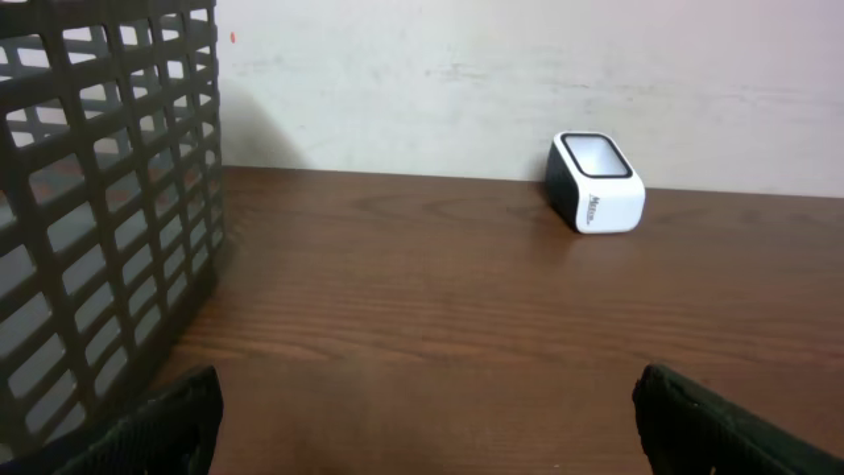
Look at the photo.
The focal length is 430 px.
(1) Quick one: lateral offset from the jaws to the small white barcode scanner? (Unit: cm)
Solution: 18.9 centimeters to the right
(2) tcp to the small white barcode scanner along the approach axis, how far
(Unit: cm)
Solution: about 38.7 centimeters
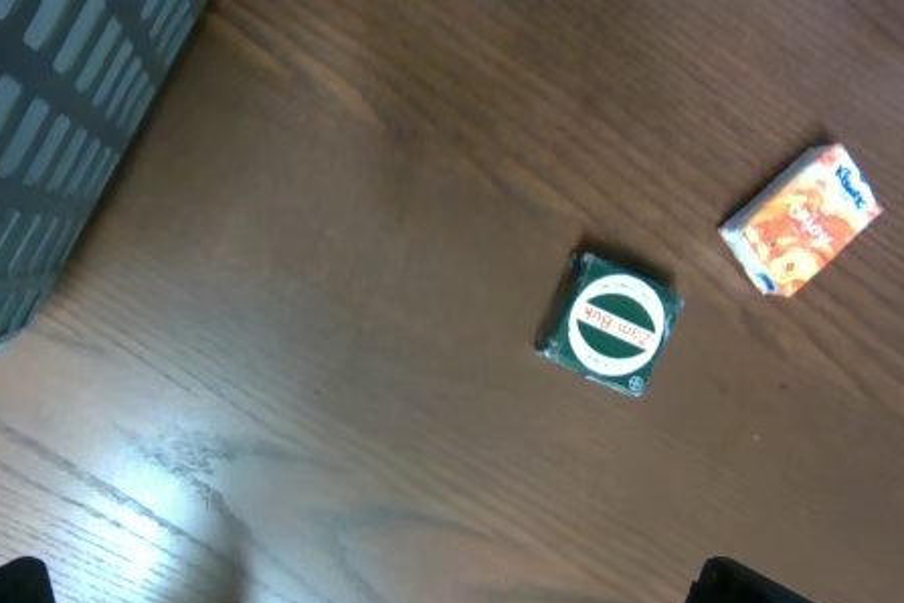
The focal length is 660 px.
(3) Quick one: lateral offset from the jaws to the yellow printed snack pack? (Unit: cm)
Solution: 25.1 centimeters to the right
(4) tcp to the green packet along the approach axis, how far
(Unit: cm)
Solution: about 26.3 centimeters
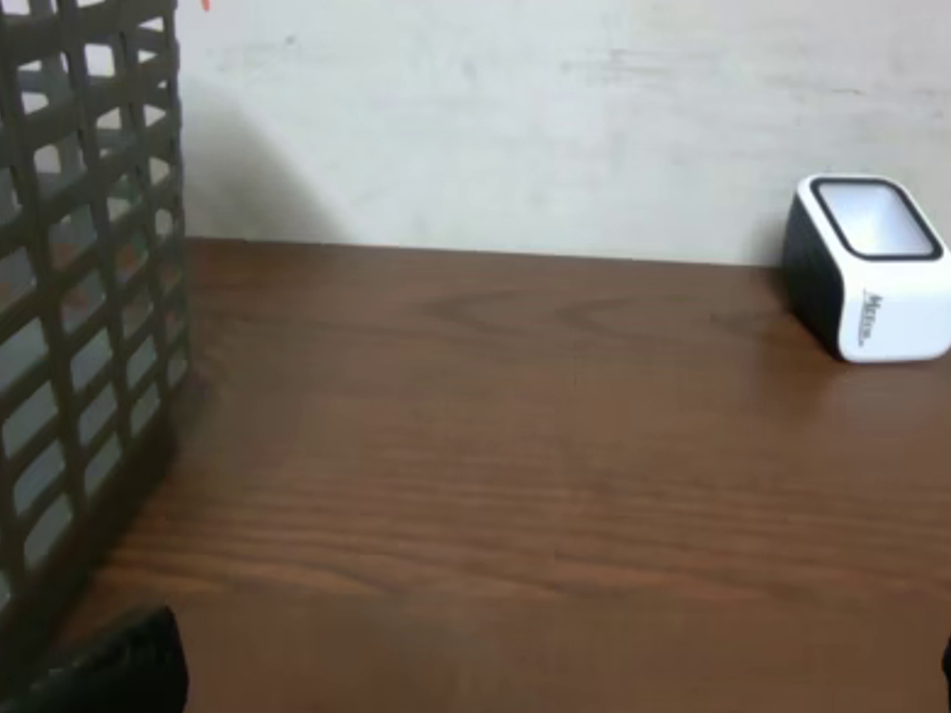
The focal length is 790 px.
(5) Quick one: lateral offset from the jaws to the small white barcode scanner? (Unit: cm)
Solution: 19.1 centimeters to the right
(6) tcp to the small white barcode scanner along the approach axis, how far
(Unit: cm)
Solution: about 38.2 centimeters
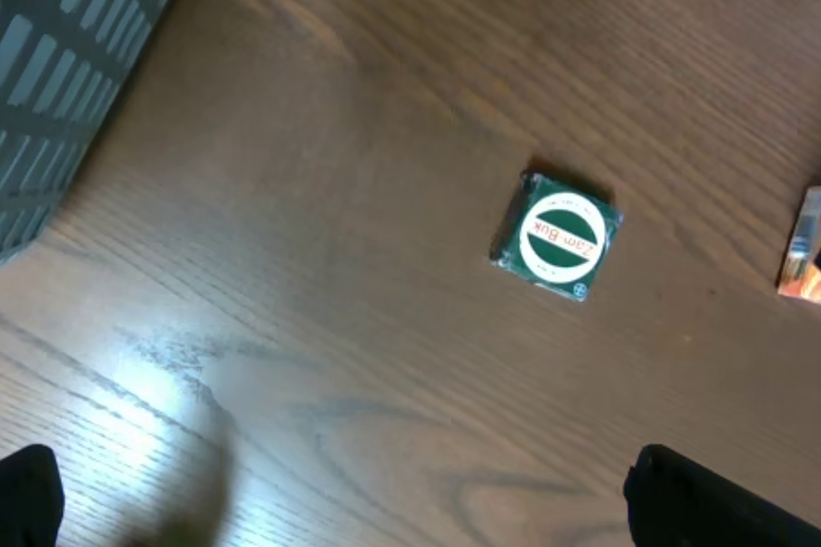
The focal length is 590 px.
(7) Quick one: lateral offset from the jaws to the green packet? (Unit: cm)
Solution: 13.0 centimeters to the right
(8) tcp to the green packet along the approach axis, how far
(Unit: cm)
Solution: about 26.3 centimeters
